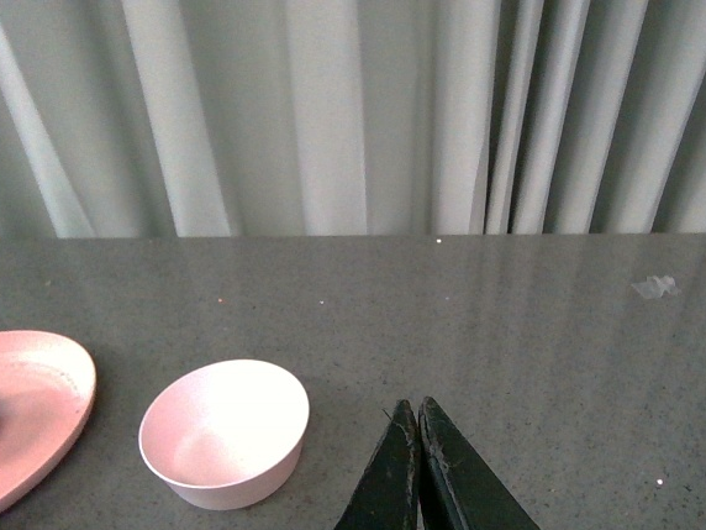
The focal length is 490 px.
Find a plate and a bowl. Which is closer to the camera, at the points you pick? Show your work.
Plate: at (37, 373), depth ≈ 45.5 cm
Bowl: at (221, 435), depth ≈ 39.7 cm
Compare the depths: 39.7 < 45.5
Answer: bowl
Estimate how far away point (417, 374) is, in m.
0.46
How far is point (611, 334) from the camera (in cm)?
51.5
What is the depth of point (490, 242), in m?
0.70
